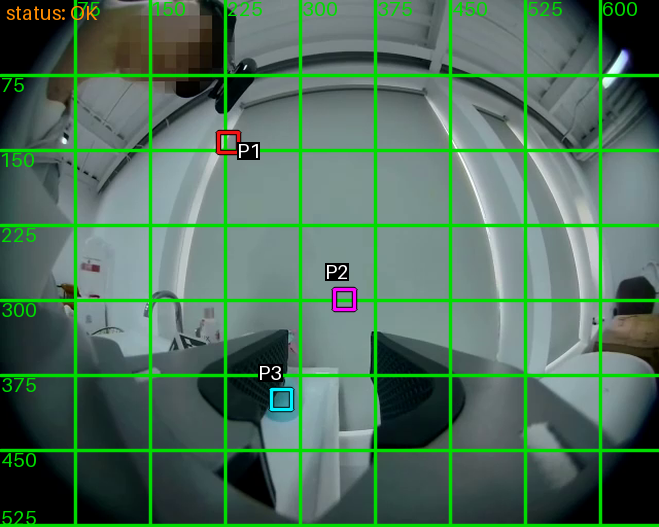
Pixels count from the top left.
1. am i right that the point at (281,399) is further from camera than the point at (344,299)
no
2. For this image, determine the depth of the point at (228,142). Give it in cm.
I'd say 81.4 centimeters.
